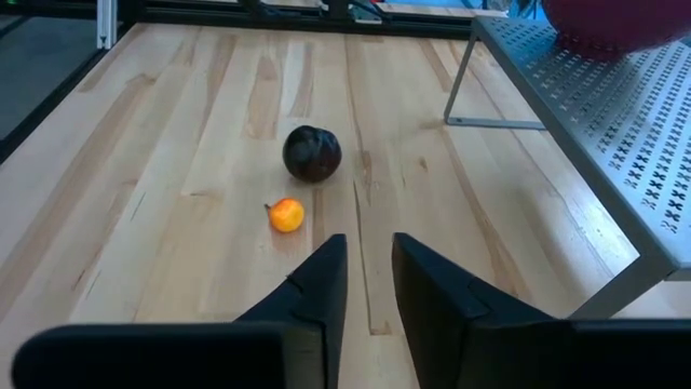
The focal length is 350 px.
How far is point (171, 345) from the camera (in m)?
0.035
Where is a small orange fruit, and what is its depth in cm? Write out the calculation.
Pixel: (286, 212)
Edge pixels: (270, 220), (303, 209)
Size in the image = √((303 - 270)² + (220 - 209)²) = 35 px
True size ≈ 3.1 cm
Distance from the camera = focal length × true size / size in the image = 350 × 3.1 / 35 = 31.0 cm
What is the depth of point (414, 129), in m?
0.466
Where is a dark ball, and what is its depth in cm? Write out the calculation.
Pixel: (310, 146)
Edge pixels: (283, 147), (339, 161)
Size in the image = √((339 - 283)² + (161 - 147)²) = 58 px
True size ≈ 5.8 cm
Distance from the camera = focal length × true size / size in the image = 350 × 5.8 / 58 = 35.0 cm
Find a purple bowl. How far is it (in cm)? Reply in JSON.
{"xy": [606, 28], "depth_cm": 28.7}
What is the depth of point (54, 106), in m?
0.440
